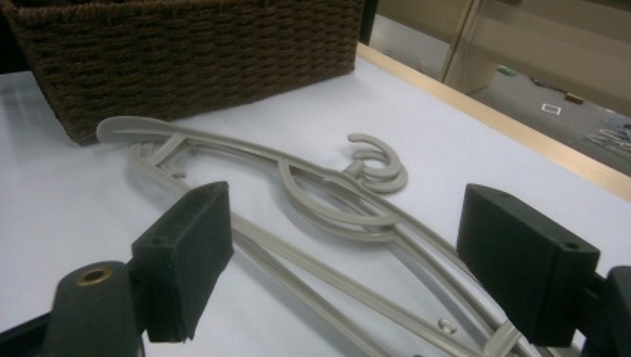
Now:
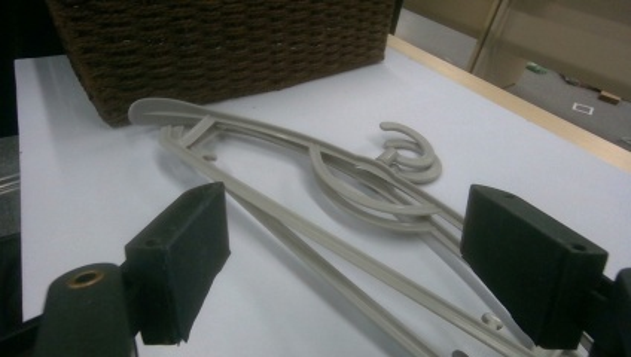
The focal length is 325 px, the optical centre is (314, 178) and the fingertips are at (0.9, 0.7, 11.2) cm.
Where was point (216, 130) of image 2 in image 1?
[187, 146]
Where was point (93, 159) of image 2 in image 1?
[59, 180]
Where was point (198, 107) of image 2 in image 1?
[168, 124]
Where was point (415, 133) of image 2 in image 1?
[383, 143]
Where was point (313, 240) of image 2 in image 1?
[281, 255]
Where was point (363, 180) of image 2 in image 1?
[331, 192]
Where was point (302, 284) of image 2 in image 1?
[271, 298]
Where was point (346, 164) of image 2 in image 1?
[314, 177]
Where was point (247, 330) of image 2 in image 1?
[218, 346]
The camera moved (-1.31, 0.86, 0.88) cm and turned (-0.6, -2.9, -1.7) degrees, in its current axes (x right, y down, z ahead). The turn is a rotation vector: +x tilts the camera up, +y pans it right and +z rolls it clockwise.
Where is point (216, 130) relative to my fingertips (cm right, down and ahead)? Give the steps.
In image 1: (187, 146)
Lens distortion: small
Corrected for the turn = (187, 146) rotated by (0.6, 2.9, 1.7) degrees = (207, 140)
Parallax in y = 140 - 130 = 10 px
Pixels from centre = 140 - 178 = -38 px
Depth = (focal length * move down - pixels from centre * move ahead) / parallax = (325 * 0.86 - (-38) * 0.88) / 10 = (279.5 - (-33.44)) / 10 = 312.94 / 10 = 31.3 cm
Right of the camera = (x - centre x) * depth / focal length = (216 - 314) * 31.3 / 325 = -9.4 cm
Down from the camera = (y - centre y) * depth / focal length = (130 - 178) * 31.3 / 325 = -4.6 cm
From the fingertips = (right, down, depth) - fingertips = (-9.4, -4.6, 31.3) - (0.9, 0.7, 11.2) = (-10.3, -5.3, 20.1) cm
Is that point where the fingertips would close? no
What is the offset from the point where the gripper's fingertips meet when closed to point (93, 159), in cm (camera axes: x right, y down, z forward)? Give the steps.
In image 1: (59, 180)
Lens distortion: small, but the point shifts too little to triangulate reliably
Depth by eye ≈ 28.4 cm
Right of the camera ≈ -19.6 cm
Down from the camera ≈ -1.6 cm
From the fingertips = (right, down, depth) - fingertips = (-19.6, -1.6, 28.4) - (0.9, 0.7, 11.2) = (-20.5, -2.3, 17.2) cm
Is that point where the fingertips would close? no
